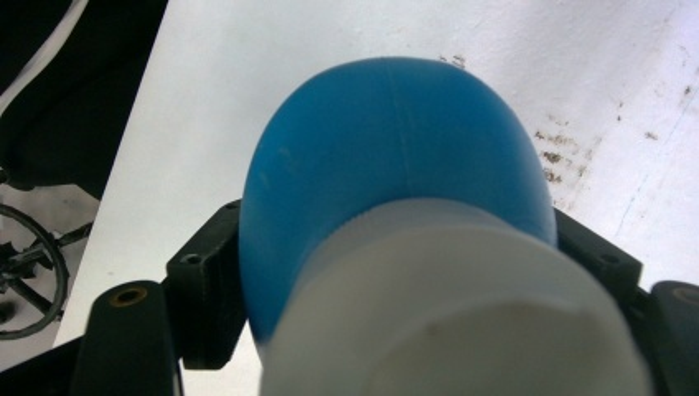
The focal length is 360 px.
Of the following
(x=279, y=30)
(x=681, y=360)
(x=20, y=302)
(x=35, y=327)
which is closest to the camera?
(x=681, y=360)

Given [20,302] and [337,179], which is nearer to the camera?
[337,179]

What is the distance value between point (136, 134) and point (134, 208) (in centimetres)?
4.5

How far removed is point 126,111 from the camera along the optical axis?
314 mm

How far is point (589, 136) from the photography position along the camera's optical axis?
21.3 centimetres

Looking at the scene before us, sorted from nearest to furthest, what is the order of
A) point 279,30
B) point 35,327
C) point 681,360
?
point 681,360 < point 279,30 < point 35,327

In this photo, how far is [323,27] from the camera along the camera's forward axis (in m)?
0.20

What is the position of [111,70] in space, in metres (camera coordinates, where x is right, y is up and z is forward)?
(-0.205, 0.110, 0.307)

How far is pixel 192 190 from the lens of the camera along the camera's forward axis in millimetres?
216

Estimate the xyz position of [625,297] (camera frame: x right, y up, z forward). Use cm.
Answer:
(6.4, -2.3, 8.2)

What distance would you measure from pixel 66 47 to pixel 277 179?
31.8cm

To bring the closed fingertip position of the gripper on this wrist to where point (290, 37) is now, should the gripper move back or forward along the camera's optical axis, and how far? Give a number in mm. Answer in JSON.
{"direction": "forward", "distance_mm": 89}

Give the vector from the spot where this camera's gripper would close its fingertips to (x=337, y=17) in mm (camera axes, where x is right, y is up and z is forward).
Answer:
(-15, 107, 87)

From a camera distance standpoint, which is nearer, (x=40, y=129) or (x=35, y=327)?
(x=40, y=129)

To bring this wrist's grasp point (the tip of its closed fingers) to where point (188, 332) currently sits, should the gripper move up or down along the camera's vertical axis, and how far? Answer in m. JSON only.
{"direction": "down", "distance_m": 0.025}

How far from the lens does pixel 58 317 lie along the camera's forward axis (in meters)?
0.78

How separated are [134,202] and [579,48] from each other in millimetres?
278

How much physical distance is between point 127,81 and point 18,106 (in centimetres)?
8.6

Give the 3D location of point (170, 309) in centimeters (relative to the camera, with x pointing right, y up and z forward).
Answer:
(-4.2, -2.6, 8.4)

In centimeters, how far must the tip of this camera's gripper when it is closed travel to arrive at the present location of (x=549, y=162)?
15.6

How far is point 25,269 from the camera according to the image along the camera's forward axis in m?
0.81

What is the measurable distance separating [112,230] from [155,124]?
7.1 cm

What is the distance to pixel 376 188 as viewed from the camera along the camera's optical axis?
80 millimetres

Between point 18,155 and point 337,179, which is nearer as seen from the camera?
point 337,179

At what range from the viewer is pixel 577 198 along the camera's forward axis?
0.723ft

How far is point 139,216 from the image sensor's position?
0.717ft
